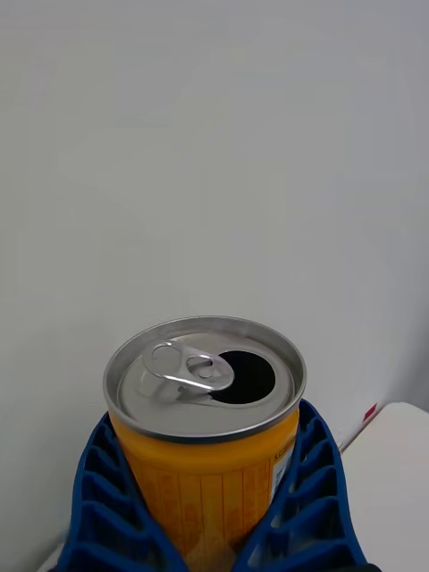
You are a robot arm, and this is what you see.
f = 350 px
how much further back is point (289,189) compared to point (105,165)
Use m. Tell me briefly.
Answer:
Approximately 0.095 metres.
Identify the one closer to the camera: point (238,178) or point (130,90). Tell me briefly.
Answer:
It's point (130,90).
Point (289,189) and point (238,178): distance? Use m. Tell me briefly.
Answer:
About 0.055 metres, straight-line.
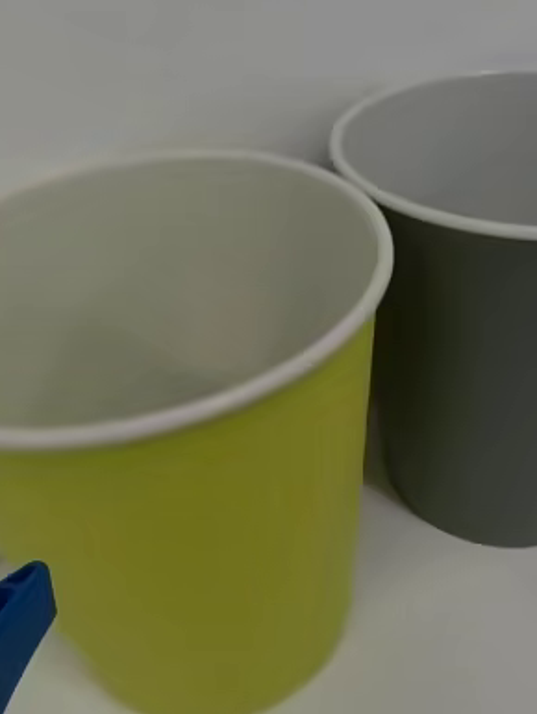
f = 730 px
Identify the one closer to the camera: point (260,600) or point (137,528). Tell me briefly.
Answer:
It's point (137,528).
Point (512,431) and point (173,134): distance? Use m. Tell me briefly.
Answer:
About 0.233 metres, straight-line.
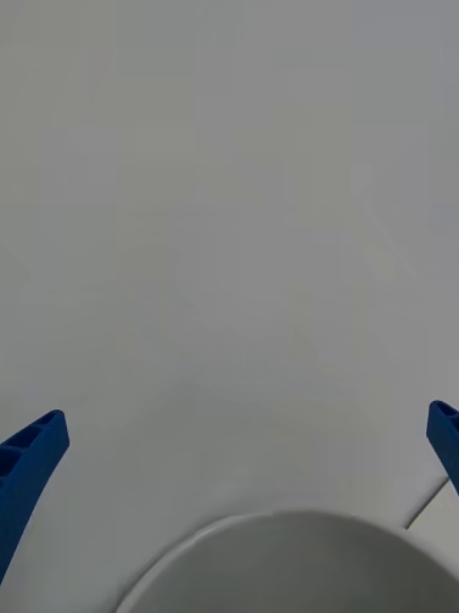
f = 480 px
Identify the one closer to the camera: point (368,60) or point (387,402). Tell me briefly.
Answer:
It's point (368,60).
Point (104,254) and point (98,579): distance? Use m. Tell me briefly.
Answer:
About 0.174 metres, straight-line.
